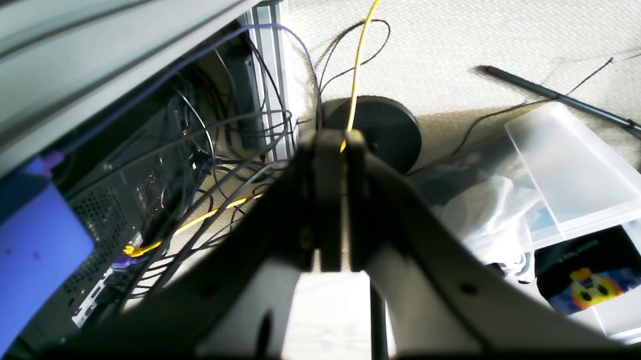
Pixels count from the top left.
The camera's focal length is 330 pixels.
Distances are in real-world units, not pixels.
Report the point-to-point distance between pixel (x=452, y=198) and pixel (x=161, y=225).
Around 538 millimeters.
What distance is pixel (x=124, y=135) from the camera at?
Around 496 millimeters.
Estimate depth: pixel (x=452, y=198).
Around 637 millimeters.
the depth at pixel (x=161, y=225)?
Around 593 millimeters.
